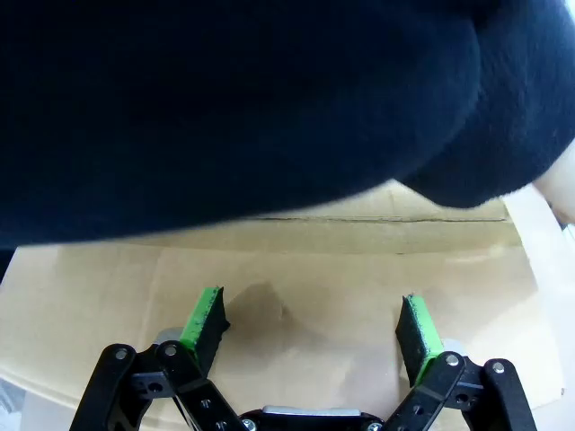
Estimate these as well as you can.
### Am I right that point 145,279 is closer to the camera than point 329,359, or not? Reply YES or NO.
NO.

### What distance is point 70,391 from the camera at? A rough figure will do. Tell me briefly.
Estimated at 201 millimeters.

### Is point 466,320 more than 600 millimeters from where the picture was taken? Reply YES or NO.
NO.

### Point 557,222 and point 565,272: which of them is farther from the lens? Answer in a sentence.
Point 557,222 is farther.

